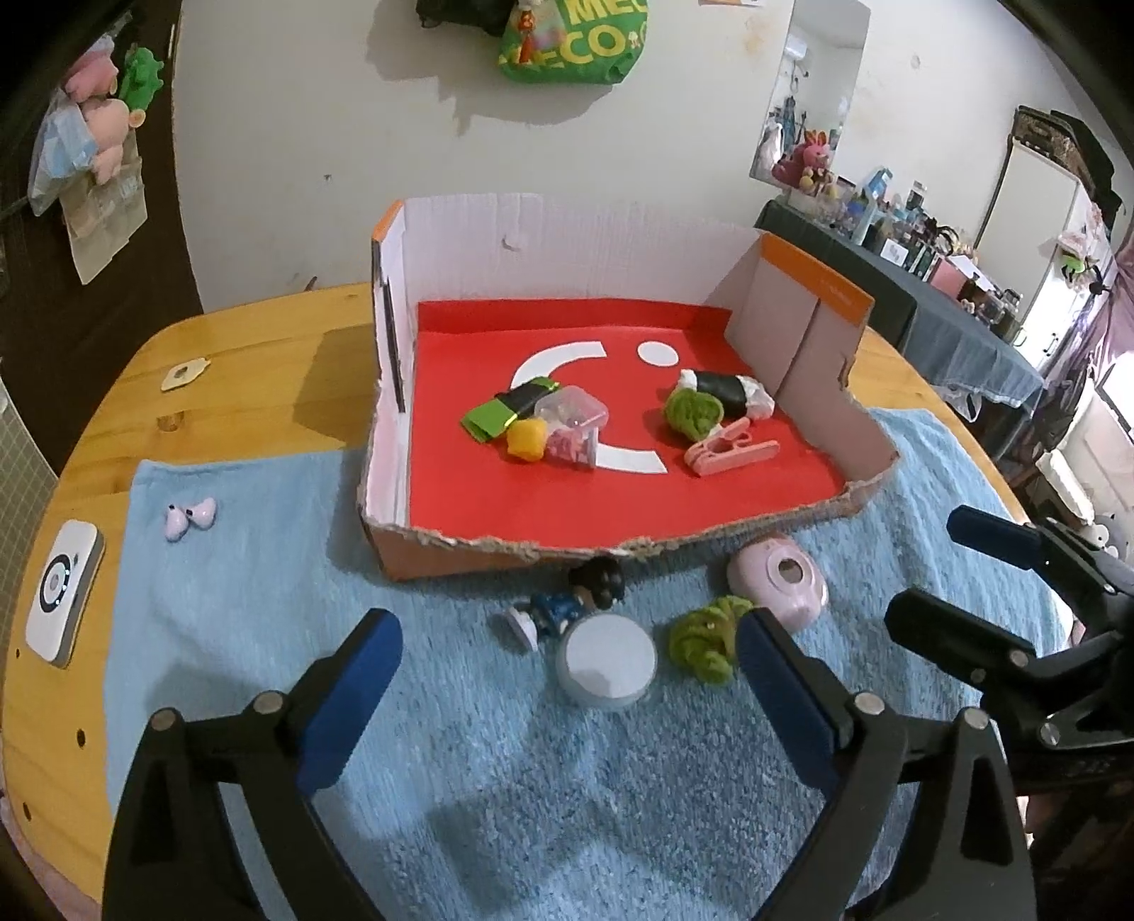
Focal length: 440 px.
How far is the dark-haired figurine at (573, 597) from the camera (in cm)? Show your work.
Physical span ≈ 4.9 cm
Edges: (514, 631), (621, 571)
Span in the image = √((621 - 514)² + (631 - 571)²) = 123 px
Depth = focal length × physical span / span in the image = 440 × 4.9 / 123 = 17.5 cm
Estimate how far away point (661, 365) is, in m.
0.306
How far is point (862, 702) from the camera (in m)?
0.064
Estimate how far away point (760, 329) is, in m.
0.310
